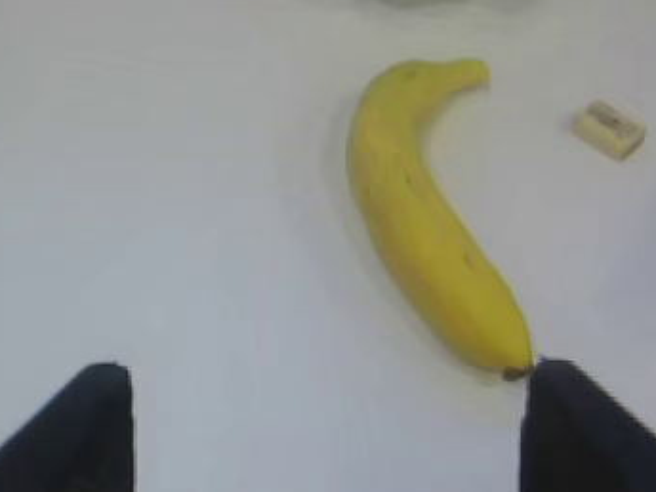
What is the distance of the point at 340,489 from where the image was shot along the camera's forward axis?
1.218 ft

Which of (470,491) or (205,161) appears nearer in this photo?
(470,491)

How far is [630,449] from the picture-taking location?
97mm

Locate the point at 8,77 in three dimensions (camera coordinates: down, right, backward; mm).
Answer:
(-93, -176, -509)

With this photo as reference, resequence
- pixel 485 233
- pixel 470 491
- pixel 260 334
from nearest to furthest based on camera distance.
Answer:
1. pixel 470 491
2. pixel 260 334
3. pixel 485 233

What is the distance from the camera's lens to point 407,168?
1.419 ft

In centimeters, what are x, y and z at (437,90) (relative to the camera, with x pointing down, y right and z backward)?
(-8.0, 5.7, -48.2)

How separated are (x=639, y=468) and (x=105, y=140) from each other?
42.2cm

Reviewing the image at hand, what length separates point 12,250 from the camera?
17.13 inches

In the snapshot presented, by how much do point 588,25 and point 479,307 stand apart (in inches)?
9.73

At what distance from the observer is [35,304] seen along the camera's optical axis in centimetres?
41.7

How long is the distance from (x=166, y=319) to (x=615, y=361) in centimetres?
19.6

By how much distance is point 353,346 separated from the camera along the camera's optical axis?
41.1 centimetres

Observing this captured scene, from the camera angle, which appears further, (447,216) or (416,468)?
(447,216)

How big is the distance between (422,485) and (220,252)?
14.1 cm

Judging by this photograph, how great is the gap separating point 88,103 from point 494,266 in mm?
231

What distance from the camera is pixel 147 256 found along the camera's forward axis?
0.436m

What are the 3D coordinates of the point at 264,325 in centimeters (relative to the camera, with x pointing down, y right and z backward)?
(3.5, -2.8, -41.6)

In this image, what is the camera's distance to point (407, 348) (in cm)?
41.3

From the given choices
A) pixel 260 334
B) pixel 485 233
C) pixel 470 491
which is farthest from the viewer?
pixel 485 233

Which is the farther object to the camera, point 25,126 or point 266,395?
point 25,126

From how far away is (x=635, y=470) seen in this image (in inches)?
3.65

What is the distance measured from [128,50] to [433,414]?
0.901ft
